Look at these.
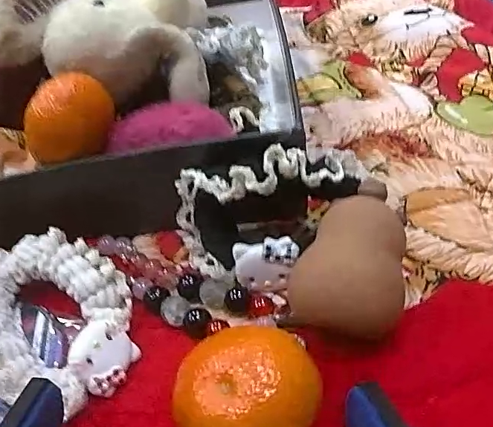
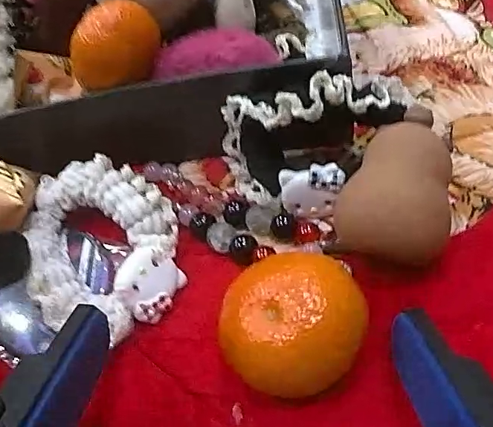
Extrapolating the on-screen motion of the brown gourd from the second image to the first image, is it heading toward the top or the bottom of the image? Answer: the bottom
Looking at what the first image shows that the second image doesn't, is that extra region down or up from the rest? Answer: up
